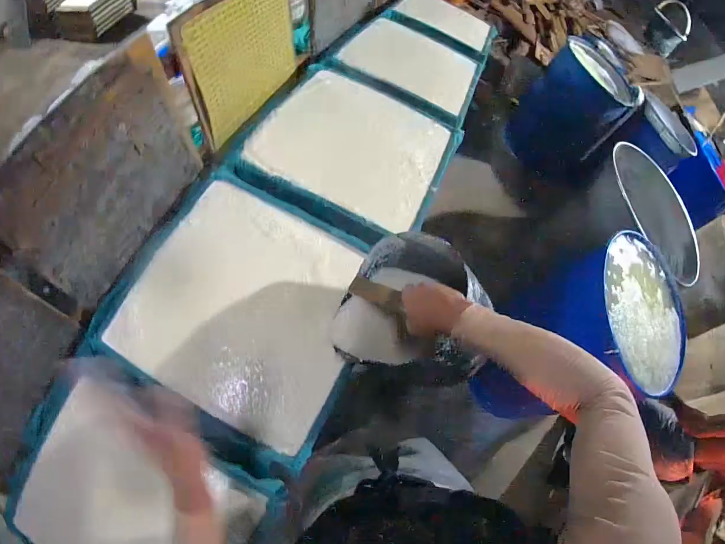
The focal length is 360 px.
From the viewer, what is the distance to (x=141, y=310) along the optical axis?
661 millimetres

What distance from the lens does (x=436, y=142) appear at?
1017 millimetres

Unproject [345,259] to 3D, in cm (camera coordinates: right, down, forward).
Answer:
(-3.7, -2.8, 79.1)

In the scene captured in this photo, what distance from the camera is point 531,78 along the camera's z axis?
6.529 ft

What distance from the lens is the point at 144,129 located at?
603 mm

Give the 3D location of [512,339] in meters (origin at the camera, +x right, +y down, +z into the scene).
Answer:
(0.191, 0.084, 0.420)

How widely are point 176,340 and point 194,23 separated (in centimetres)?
69.4

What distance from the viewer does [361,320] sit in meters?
0.70

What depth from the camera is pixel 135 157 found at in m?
0.61

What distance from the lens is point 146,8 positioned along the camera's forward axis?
6.593 feet

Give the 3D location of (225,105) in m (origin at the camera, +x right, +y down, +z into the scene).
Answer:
(-0.345, -0.435, 0.808)

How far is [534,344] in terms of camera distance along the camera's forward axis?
40.1 cm

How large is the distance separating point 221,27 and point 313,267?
62.2 cm

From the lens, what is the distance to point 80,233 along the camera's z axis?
541 mm

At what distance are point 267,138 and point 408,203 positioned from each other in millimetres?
412

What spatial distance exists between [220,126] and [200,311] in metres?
0.49
